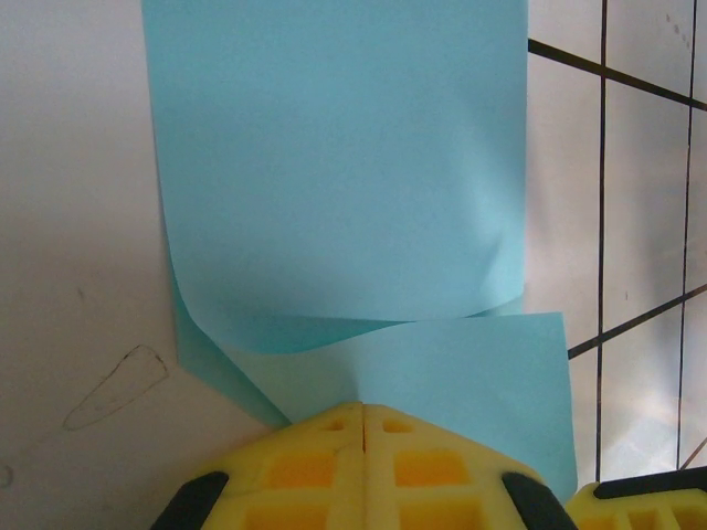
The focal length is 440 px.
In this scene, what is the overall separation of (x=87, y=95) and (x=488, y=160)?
9.5 centimetres

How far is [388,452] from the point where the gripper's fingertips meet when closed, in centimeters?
2.4

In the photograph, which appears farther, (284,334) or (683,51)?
(683,51)

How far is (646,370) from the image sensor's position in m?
0.203

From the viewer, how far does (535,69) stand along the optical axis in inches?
5.12

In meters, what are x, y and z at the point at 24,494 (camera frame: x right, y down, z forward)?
(-0.045, 0.031, 0.060)

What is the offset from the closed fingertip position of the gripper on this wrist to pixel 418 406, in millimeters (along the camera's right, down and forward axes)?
(15, 0, 14)

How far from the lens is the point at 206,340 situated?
75 mm

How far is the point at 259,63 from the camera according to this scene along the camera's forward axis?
77mm

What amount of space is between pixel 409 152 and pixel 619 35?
124 mm

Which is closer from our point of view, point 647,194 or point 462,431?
point 462,431

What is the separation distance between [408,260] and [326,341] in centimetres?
2.8

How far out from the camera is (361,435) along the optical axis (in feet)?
0.248

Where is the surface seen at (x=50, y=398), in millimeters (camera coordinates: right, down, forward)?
(-43, 18, 61)

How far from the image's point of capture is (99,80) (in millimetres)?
62

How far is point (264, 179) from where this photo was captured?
7.9cm

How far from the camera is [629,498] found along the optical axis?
0.402ft

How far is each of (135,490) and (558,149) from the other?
14.5 cm

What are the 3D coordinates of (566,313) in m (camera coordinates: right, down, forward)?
(0.075, 0.016, 0.151)

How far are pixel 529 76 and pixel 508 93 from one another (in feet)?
0.042

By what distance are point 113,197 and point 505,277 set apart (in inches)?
4.05

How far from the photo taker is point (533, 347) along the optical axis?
134 millimetres

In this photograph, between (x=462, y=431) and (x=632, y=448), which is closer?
(x=462, y=431)

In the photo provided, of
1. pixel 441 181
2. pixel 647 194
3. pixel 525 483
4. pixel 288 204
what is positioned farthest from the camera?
pixel 647 194

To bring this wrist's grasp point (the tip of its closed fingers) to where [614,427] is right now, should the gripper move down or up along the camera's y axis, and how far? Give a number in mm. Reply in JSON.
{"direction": "down", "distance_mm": 34}

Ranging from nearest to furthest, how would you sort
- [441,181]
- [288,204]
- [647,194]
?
[288,204] → [441,181] → [647,194]

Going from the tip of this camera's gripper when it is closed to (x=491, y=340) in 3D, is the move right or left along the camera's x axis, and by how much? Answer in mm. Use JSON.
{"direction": "right", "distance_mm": 38}
